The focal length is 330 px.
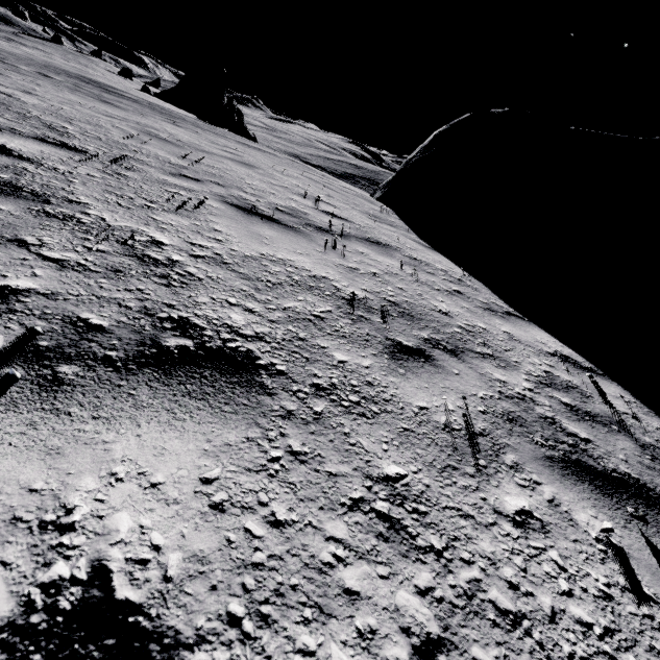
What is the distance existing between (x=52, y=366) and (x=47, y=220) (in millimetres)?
1417

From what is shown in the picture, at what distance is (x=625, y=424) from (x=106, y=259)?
3.75 metres

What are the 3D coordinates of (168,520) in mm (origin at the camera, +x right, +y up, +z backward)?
(-424, -501, -877)

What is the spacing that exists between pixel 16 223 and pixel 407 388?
2389mm

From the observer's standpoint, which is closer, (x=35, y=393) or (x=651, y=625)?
(x=35, y=393)

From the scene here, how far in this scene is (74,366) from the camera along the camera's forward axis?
1.20 meters

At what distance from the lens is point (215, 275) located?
85.9 inches

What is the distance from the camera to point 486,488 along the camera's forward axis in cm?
142

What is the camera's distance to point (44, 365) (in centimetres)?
116

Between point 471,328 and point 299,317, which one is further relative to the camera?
point 471,328

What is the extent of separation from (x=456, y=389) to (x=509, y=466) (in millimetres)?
546

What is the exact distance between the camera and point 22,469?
858 mm

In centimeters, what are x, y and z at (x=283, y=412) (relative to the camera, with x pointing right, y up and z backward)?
(-19, -34, -137)

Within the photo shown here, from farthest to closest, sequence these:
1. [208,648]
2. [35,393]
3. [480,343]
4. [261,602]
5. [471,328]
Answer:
[471,328]
[480,343]
[35,393]
[261,602]
[208,648]

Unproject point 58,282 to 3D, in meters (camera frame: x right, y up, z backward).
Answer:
(-1.26, 0.22, -1.56)

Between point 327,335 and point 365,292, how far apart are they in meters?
1.02

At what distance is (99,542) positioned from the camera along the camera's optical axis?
784 millimetres

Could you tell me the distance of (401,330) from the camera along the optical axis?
99.9 inches

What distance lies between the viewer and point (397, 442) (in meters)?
1.47

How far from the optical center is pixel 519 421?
6.59 feet

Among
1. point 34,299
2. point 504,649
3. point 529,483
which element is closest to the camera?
point 504,649

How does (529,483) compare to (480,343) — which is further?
(480,343)

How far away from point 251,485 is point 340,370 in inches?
33.0
